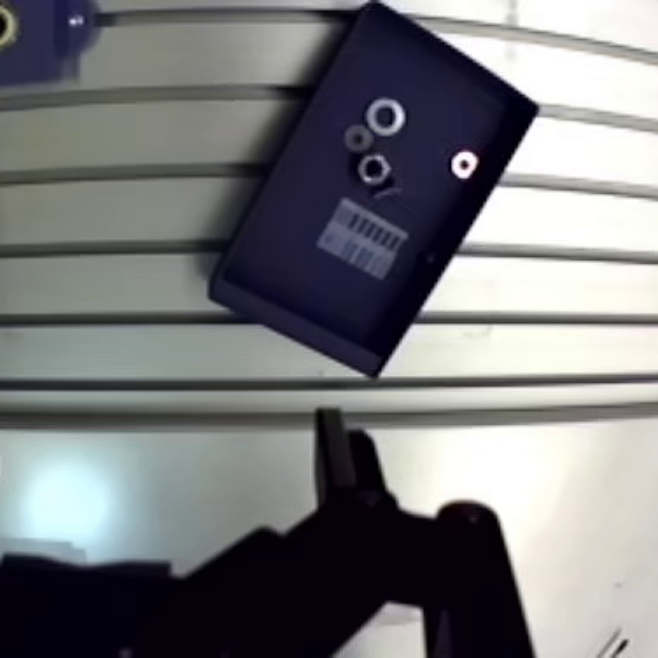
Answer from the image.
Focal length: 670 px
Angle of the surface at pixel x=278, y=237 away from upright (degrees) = 87
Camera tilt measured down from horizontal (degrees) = 70
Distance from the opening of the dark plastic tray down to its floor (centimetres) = 2.2
